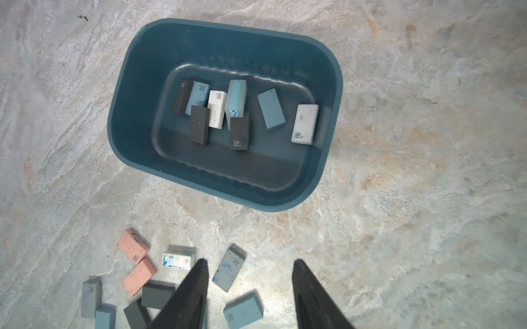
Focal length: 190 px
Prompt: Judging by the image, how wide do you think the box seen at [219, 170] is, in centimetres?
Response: 16.4

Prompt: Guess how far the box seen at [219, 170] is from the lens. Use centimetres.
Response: 25.1

